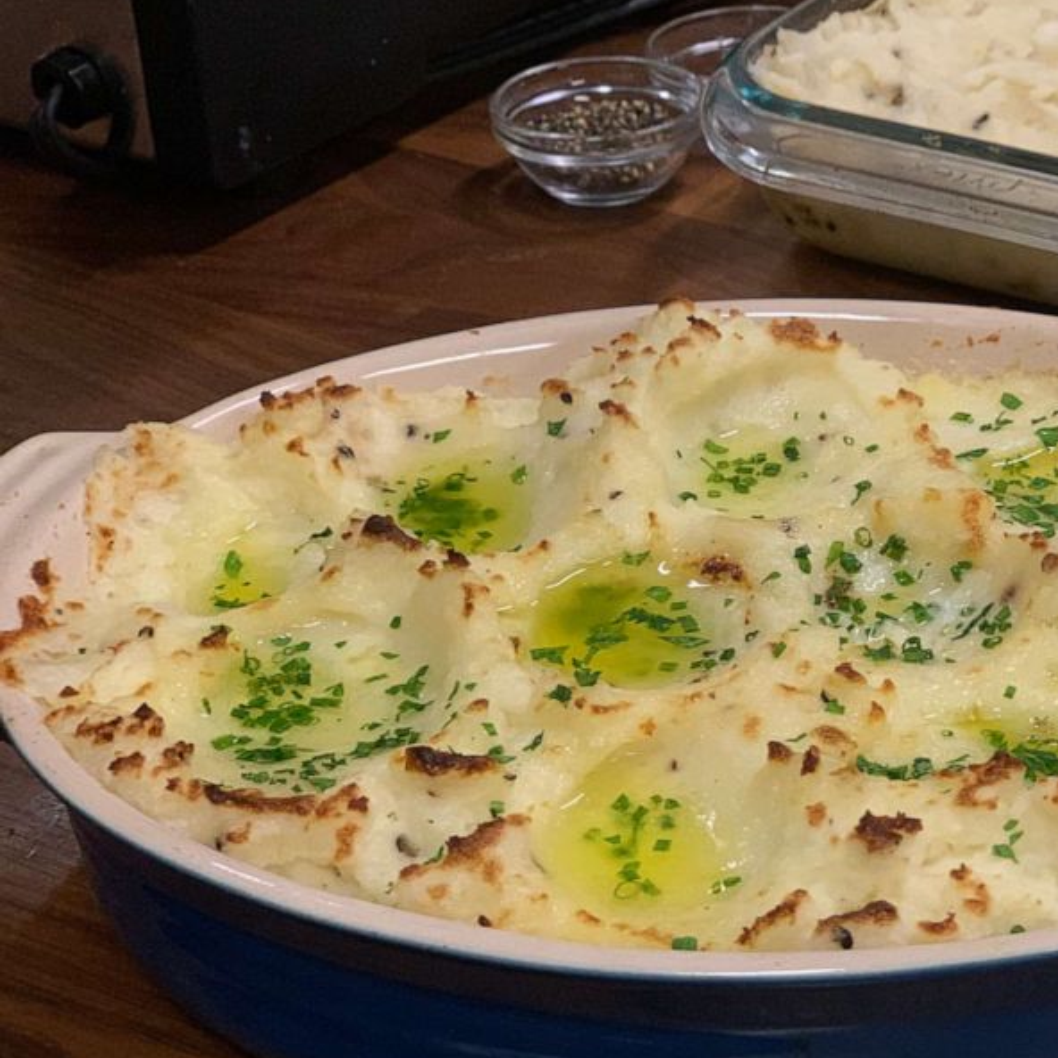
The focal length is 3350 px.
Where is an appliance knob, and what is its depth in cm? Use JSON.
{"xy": [79, 106], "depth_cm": 106.0}
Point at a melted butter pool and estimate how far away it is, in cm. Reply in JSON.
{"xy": [624, 626], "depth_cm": 78.6}
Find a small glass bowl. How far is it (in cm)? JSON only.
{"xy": [599, 125], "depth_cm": 113.6}
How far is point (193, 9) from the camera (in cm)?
102.3
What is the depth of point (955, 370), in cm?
87.7
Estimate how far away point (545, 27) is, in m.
1.212
